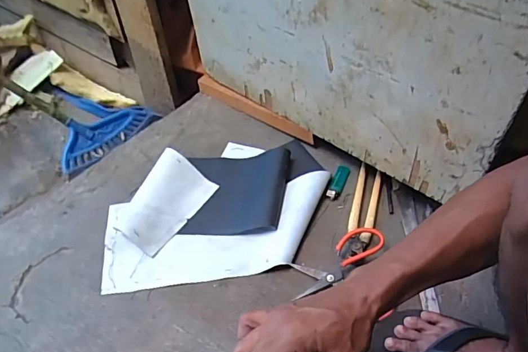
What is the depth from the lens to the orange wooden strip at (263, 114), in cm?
91.1
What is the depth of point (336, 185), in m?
0.812
